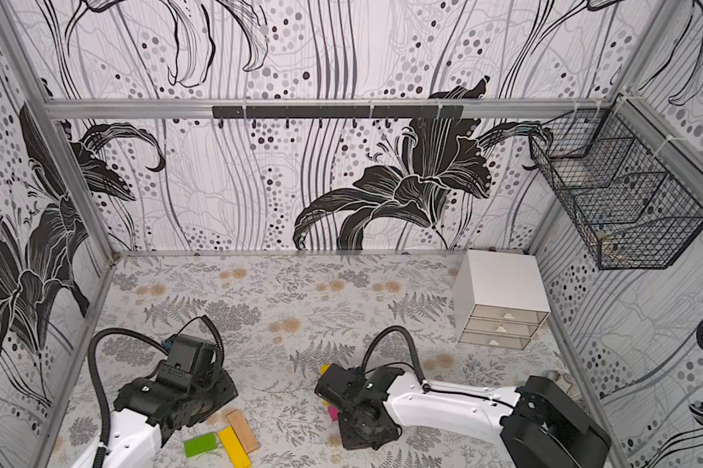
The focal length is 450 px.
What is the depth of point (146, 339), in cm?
72.2
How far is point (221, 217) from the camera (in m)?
1.186
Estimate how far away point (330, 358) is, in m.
1.029
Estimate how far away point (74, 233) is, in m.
1.114
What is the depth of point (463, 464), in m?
0.867
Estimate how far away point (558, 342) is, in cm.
107.1
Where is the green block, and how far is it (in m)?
(194, 446), 0.899 m
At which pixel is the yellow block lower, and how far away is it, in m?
(240, 461), 0.867 m
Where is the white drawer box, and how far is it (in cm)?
(505, 304), 92.6 cm
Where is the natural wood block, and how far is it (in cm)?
(237, 420), 91.7 cm
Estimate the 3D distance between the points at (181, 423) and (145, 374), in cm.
45.0
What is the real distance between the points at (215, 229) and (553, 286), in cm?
92.3
